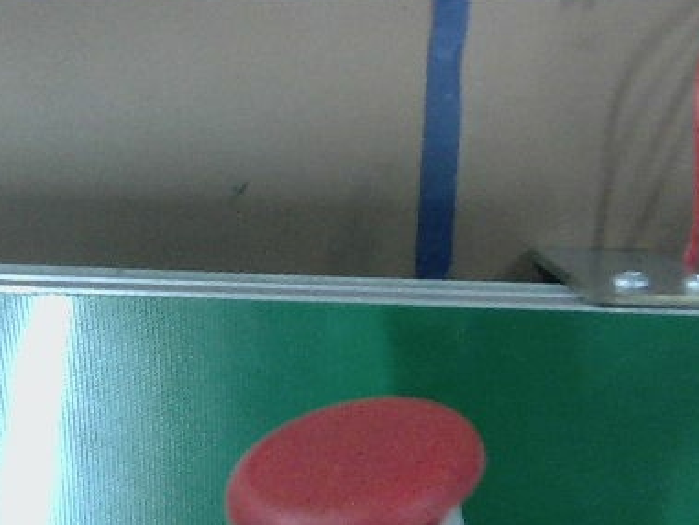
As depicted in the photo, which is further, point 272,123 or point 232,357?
point 272,123

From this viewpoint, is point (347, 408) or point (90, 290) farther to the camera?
point (90, 290)

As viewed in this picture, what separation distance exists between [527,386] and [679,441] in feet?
0.11

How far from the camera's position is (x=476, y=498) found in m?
0.18

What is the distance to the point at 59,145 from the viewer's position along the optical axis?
24.3cm

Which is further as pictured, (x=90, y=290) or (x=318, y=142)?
(x=318, y=142)

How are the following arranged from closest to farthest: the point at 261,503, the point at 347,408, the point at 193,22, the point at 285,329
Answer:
the point at 261,503 → the point at 347,408 → the point at 285,329 → the point at 193,22

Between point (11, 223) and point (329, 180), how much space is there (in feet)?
0.30

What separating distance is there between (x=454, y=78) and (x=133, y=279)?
104mm

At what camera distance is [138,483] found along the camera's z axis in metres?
0.18

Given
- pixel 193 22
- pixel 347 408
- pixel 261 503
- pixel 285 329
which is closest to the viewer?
pixel 261 503

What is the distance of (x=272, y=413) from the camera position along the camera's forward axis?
18.0cm

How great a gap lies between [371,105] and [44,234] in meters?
0.10

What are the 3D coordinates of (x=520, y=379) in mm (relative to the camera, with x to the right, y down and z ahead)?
(35, 24, 175)

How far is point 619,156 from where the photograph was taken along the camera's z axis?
0.24 metres

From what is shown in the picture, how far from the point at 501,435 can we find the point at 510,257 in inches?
2.96

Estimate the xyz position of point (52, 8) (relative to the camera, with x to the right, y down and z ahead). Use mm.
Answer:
(-81, -69, 237)

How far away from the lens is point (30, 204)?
0.807ft

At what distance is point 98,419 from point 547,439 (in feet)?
0.32

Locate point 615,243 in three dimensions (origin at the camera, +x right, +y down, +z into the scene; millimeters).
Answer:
(74, -5, 239)

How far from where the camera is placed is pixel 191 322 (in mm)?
177

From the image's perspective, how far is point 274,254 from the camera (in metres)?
0.24

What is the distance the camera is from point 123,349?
0.587 feet
